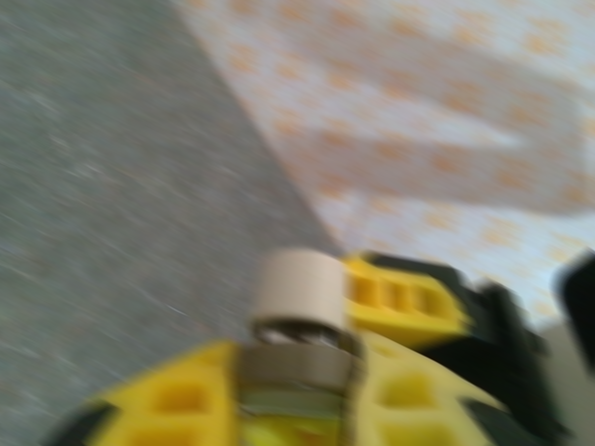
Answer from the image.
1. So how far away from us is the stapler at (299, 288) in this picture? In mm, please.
Around 76 mm.
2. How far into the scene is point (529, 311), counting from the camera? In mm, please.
Roughly 584 mm.
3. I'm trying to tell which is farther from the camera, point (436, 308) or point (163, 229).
Farther: point (163, 229)
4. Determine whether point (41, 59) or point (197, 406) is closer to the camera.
I'd say point (197, 406).
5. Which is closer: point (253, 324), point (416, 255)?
Should be point (253, 324).
